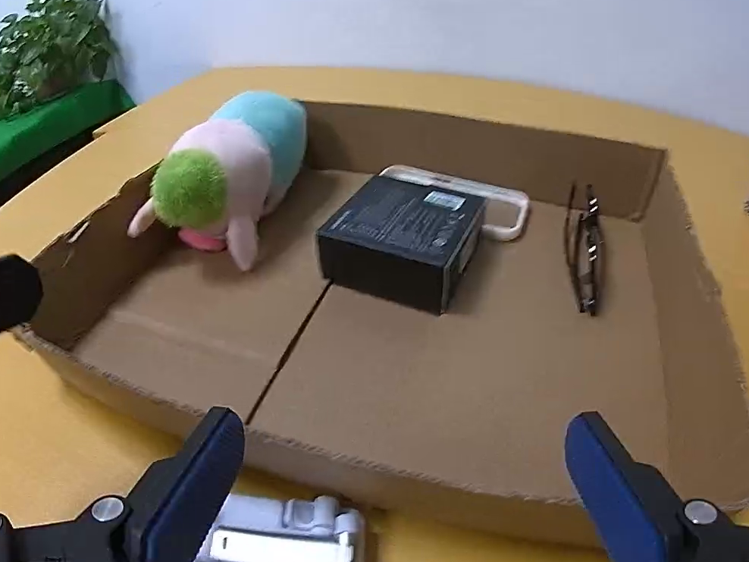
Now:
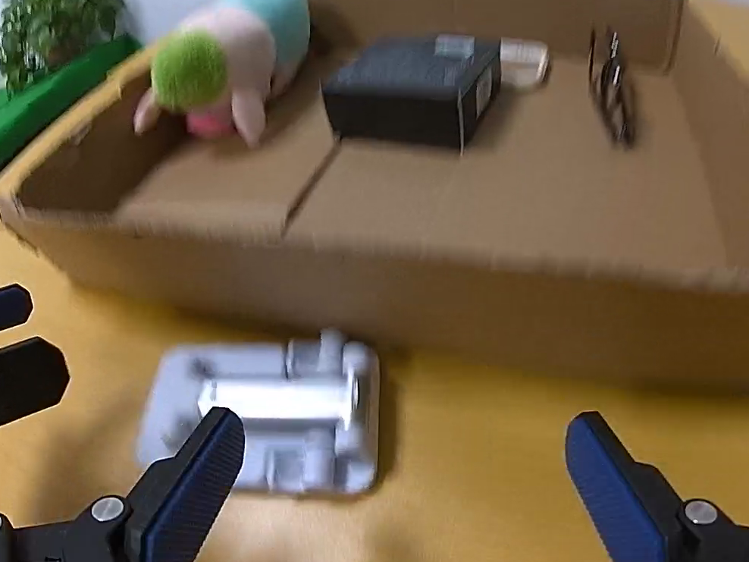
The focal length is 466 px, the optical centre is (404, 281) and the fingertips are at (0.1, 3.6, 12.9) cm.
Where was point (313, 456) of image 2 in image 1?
out of view
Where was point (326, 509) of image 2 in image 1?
out of view
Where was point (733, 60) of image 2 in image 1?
[700, 244]
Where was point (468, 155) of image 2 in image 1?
[447, 315]
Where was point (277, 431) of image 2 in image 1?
out of view
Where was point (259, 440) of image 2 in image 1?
out of view
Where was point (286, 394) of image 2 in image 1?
[288, 547]
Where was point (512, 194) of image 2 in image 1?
[484, 362]
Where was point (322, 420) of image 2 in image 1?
out of view
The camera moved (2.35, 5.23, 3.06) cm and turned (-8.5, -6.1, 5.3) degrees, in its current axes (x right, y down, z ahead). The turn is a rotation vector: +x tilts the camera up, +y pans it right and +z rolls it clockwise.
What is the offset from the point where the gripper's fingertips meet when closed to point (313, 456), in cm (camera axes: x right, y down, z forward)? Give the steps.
In image 1: out of view, so can't triangulate
Depth by eye ≈ 15.9 cm
Right of the camera ≈ -3.3 cm
Down from the camera ≈ 6.4 cm
From the fingertips = (right, down, depth) - fingertips = (-3.3, 6.4, 15.9) - (0.1, 3.6, 12.9) = (-3.4, 2.8, 3.0) cm
If I closed now, would that point be between the fingertips? no
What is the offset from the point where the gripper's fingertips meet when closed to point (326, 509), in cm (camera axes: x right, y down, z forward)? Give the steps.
In image 1: out of view, so can't triangulate
Depth by eye ≈ 16.0 cm
Right of the camera ≈ -2.9 cm
Down from the camera ≈ 8.6 cm
From the fingertips = (right, down, depth) - fingertips = (-2.9, 8.6, 16.0) - (0.1, 3.6, 12.9) = (-3.0, 5.0, 3.1) cm
If I closed now, would that point be between the fingertips? no
